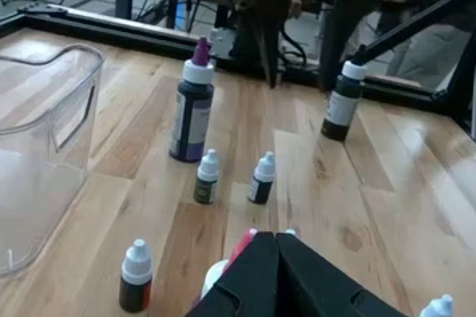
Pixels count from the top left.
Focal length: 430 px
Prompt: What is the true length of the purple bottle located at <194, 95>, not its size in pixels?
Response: 4.7 inches

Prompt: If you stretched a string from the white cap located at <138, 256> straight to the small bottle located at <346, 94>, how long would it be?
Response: 14.5 inches

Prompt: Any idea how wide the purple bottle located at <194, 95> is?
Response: 1.3 inches

